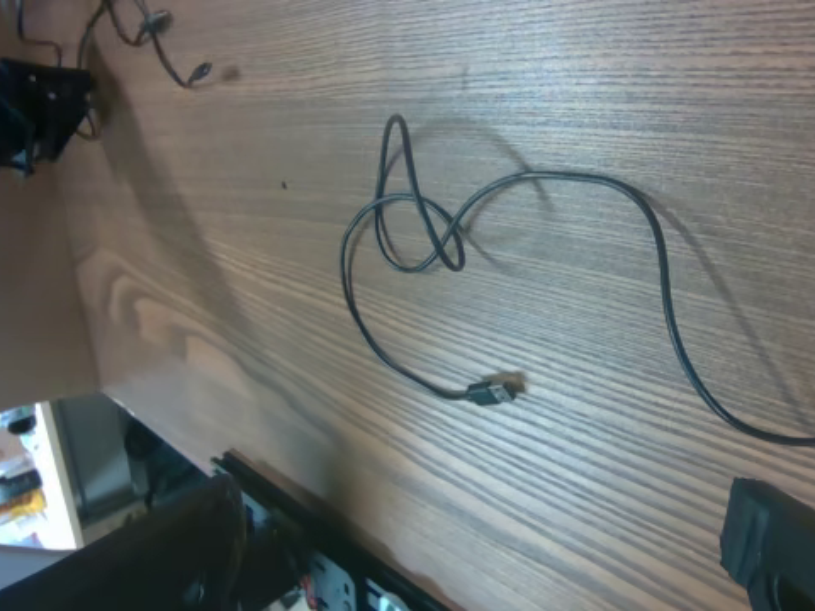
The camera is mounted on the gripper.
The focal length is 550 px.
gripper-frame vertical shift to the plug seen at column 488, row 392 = down 0.10 m
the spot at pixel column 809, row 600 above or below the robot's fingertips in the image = below
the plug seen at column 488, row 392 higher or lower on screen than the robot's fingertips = higher
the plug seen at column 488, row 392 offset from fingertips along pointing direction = 0.19 m
